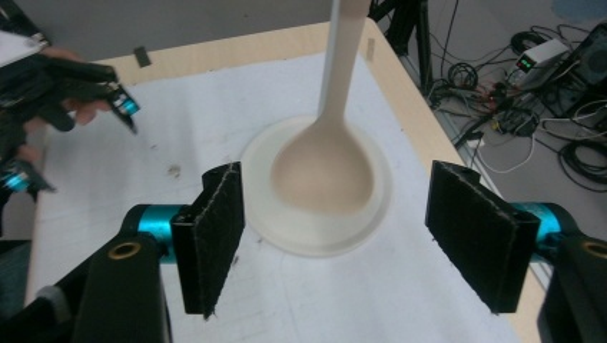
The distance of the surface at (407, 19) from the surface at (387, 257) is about 119.8 cm.
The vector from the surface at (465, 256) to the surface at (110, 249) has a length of 8.7 cm.
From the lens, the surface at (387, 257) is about 37.1 cm away.
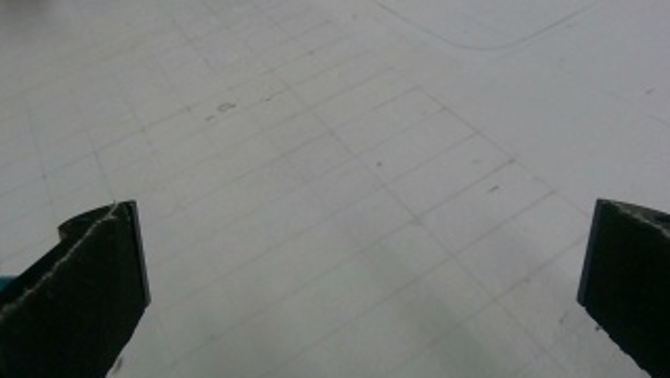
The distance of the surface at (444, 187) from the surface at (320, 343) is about 7.3 cm.
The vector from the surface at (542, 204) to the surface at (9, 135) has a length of 24.6 cm.
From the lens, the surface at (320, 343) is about 13.4 cm away.
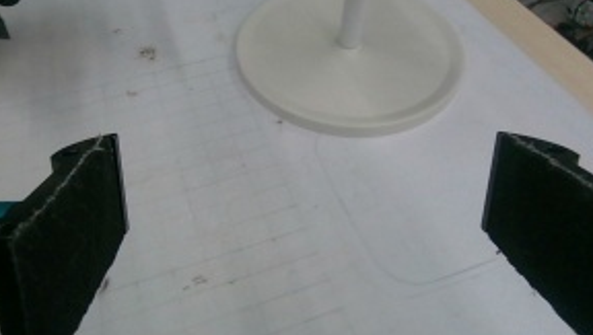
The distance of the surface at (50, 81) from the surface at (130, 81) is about 7.7 cm.
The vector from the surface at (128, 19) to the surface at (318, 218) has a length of 30.1 cm.
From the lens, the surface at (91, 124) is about 36.0 cm away.
